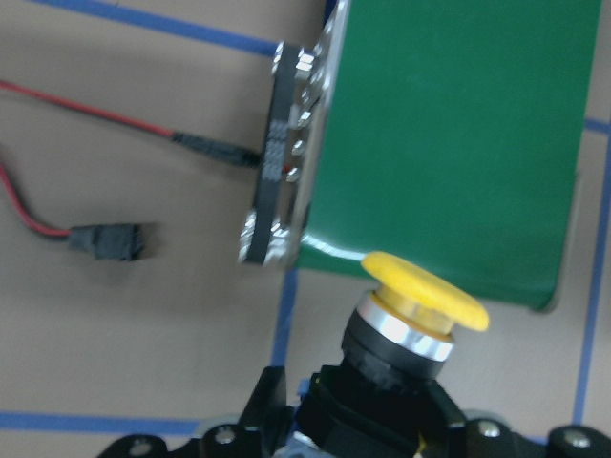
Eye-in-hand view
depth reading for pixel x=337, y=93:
219 millimeters
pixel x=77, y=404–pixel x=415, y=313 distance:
224 millimeters
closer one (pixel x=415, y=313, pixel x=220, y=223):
Pixel x=415, y=313
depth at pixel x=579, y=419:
339 millimeters
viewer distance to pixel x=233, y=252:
279 millimeters
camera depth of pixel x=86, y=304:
260 millimeters
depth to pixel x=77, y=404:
259 millimeters
